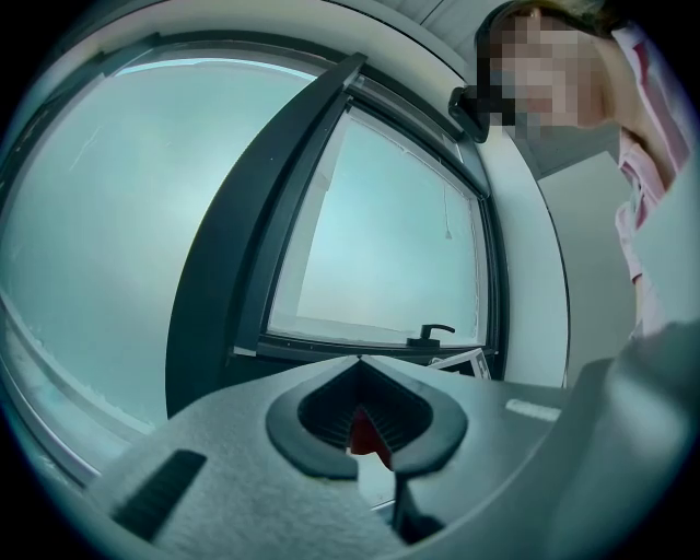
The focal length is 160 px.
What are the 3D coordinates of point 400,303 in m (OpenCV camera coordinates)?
(0.124, 0.066, 0.427)

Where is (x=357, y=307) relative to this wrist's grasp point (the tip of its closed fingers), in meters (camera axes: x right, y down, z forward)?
(-0.001, 0.013, 0.262)

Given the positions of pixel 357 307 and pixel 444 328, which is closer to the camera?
pixel 357 307

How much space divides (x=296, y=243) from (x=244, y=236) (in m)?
0.14

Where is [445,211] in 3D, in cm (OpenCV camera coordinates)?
(37.7, -27.7, 60.5)

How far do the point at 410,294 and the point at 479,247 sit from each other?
52.1 centimetres

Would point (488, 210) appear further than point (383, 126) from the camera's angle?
Yes

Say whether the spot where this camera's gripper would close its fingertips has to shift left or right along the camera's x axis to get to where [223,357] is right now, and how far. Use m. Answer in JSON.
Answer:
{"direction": "left", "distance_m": 0.177}

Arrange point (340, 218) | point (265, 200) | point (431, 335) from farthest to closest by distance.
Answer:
point (431, 335), point (340, 218), point (265, 200)

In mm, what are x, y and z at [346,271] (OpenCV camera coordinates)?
(-18, -16, 375)

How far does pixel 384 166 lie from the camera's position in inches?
19.35

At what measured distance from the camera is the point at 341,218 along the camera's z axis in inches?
15.42

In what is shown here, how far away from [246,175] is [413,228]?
46.1cm

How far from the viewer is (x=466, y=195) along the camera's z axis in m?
0.70

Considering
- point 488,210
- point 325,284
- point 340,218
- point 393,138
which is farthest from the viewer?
point 488,210

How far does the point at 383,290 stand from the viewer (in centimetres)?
41.0

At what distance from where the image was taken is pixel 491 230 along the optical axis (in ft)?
2.08

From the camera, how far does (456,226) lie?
62.6cm

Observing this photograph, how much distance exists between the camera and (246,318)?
20.4cm

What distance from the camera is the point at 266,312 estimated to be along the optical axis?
24.1cm

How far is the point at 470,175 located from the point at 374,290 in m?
0.74

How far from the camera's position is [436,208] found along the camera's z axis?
0.58 m

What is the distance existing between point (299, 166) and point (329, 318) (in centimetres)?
31.2

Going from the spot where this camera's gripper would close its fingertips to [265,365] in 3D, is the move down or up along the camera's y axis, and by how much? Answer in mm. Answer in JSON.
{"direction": "down", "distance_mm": 79}

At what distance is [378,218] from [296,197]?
0.809 ft

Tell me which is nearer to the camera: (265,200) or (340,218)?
(265,200)

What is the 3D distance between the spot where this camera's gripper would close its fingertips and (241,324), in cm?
18.7
